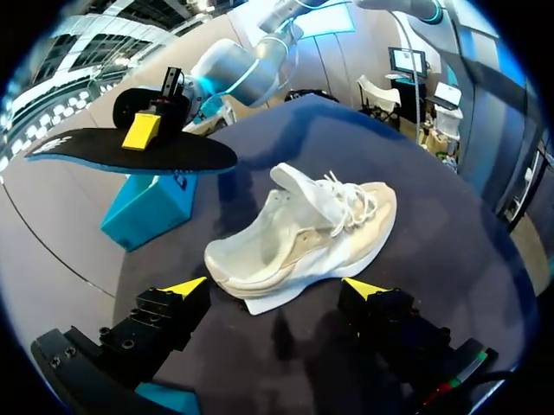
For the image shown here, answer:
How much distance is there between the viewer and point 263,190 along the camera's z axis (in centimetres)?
42.3

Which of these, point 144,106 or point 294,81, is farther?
point 294,81

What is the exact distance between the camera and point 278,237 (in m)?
0.25

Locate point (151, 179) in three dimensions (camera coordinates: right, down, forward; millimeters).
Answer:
(-557, -147, 678)

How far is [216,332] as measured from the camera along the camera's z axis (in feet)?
0.77

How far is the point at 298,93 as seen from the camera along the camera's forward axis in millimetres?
1431

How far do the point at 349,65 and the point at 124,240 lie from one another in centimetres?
258.1

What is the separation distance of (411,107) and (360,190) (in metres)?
2.49

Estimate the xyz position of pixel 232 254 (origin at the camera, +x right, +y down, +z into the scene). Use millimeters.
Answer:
(-51, 50, 209)

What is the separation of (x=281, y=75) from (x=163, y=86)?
2.11 meters

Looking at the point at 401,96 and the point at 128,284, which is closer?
the point at 128,284

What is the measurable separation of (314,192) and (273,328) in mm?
195

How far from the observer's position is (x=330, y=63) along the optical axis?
1.53 m

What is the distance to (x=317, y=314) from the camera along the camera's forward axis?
0.707 feet

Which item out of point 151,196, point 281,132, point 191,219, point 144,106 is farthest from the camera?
point 281,132

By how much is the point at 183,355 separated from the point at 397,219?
44.0 cm

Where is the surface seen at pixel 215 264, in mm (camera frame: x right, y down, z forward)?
(-63, 56, 184)

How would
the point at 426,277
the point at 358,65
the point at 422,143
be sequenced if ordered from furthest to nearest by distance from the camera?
the point at 358,65
the point at 422,143
the point at 426,277

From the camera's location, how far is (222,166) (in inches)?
5.57

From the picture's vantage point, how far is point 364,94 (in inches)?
57.31

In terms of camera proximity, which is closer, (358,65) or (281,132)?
(281,132)

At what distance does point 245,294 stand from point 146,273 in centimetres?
35.2

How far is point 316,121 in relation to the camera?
0.59 metres
